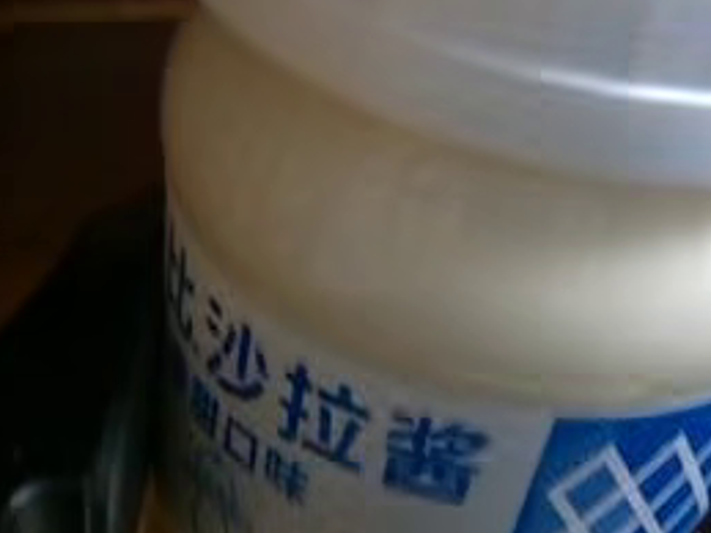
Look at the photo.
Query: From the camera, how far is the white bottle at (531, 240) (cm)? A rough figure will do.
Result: Roughly 6 cm.
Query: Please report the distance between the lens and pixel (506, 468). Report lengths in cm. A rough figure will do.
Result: Roughly 7 cm.
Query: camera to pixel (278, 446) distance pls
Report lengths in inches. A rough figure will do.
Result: Roughly 3 in.
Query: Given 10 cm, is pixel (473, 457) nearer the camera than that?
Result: Yes.
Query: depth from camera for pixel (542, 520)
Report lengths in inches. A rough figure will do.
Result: Roughly 3 in.
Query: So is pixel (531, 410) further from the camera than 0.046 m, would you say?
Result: Yes.
